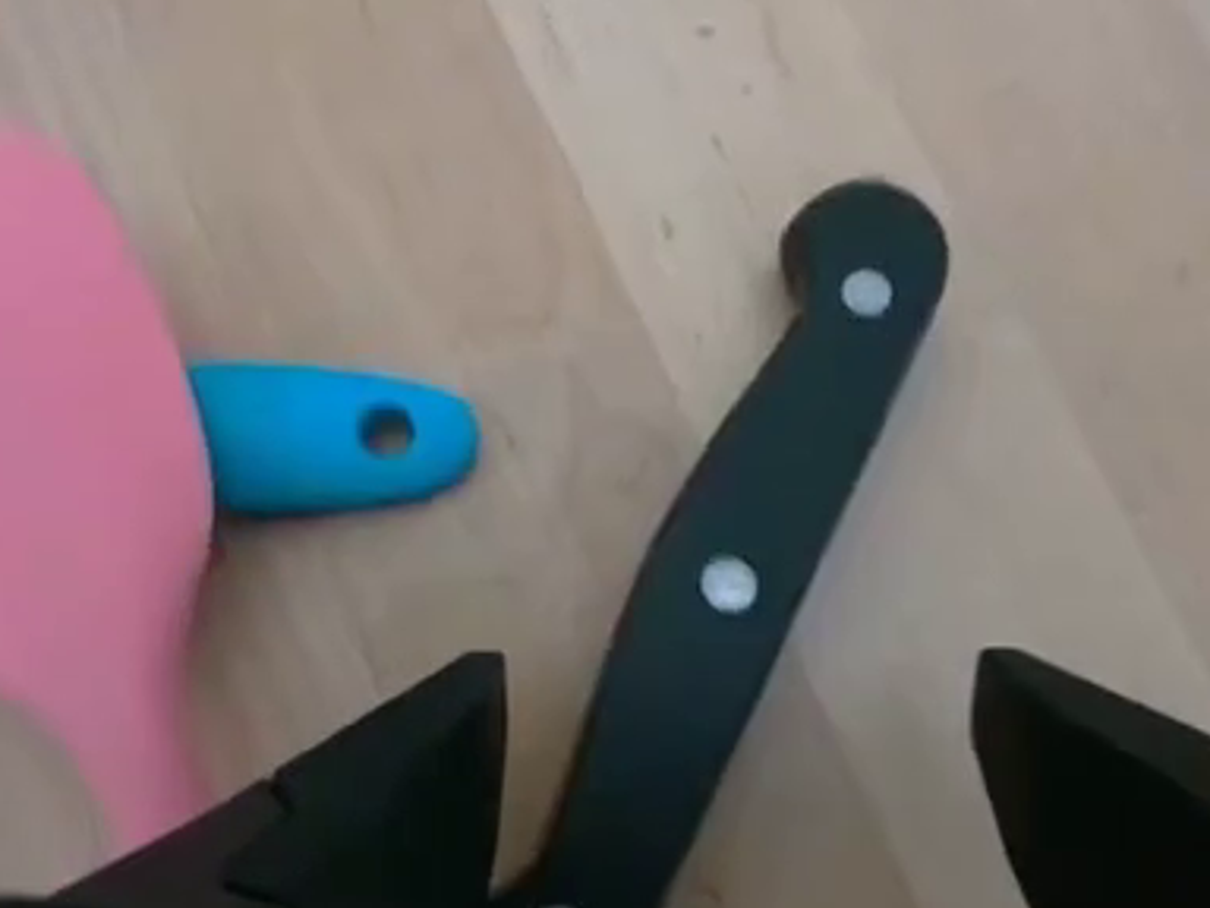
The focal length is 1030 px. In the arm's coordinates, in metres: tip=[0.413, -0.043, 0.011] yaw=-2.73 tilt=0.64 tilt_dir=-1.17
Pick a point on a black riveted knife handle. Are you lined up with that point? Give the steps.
Black riveted knife handle: pixel (726, 575)
Where the gripper would land if lowered vertically: (740, 687)
Offset right in the picture ~ -0.001 m
Offset up in the picture ~ 0.012 m
Picture right, in the arm's axes = (cos(yaw), sin(yaw)) = (cos(-2.73), sin(-2.73)) = (-0.916, -0.400)
Picture up, in the arm's axes = (-sin(yaw), cos(yaw)) = (0.400, -0.916)
Move = offset right * picture right + offset up * picture up = -0.001 * (-0.916, -0.400) + 0.012 * (0.400, -0.916) = (0.006, -0.011) m
Goal = tip + move = (0.413, -0.043) + (0.006, -0.011) = (0.419, -0.054) m
Distance to move = sqrt(0.006**2 + (-0.011)**2) = 0.013 m
Lined up (within 0.02 m)? 0.013 < 0.02, so yes
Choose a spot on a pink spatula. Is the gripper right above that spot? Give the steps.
Pink spatula: pixel (7, 417)
Where the gripper would land if lowered vertically: (740, 687)
Offset right in the picture ~ -0.078 m
Offset up in the picture ~ 0.027 m
Picture right, in the arm's axes = (cos(yaw), sin(yaw)) = (cos(-2.73), sin(-2.73)) = (-0.916, -0.400)
Picture up, in the arm's axes = (-sin(yaw), cos(yaw)) = (0.400, -0.916)
Move = offset right * picture right + offset up * picture up = -0.078 * (-0.916, -0.400) + 0.027 * (0.400, -0.916) = (0.082, 0.006) m
Goal = tip + move = (0.413, -0.043) + (0.082, 0.006) = (0.495, -0.037) m
Distance to move = sqrt(0.082**2 + 0.006**2) = 0.082 m
Lined up (within 0.02 m)? 0.082 >= 0.02, so no
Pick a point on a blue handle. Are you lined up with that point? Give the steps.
Blue handle: pixel (335, 433)
Where the gripper would land if lowered vertically: (740, 687)
Offset right in the picture ~ -0.045 m
Offset up in the picture ~ 0.029 m
Picture right, in the arm's axes = (cos(yaw), sin(yaw)) = (cos(-2.73), sin(-2.73)) = (-0.916, -0.400)
Picture up, in the arm's axes = (-sin(yaw), cos(yaw)) = (0.400, -0.916)
Move = offset right * picture right + offset up * picture up = -0.045 * (-0.916, -0.400) + 0.029 * (0.400, -0.916) = (0.053, -0.009) m
Goal = tip + move = (0.413, -0.043) + (0.053, -0.009) = (0.466, -0.052) m
Distance to move = sqrt(0.053**2 + (-0.009)**2) = 0.054 m
Lined up (within 0.02 m)? 0.054 >= 0.02, so no
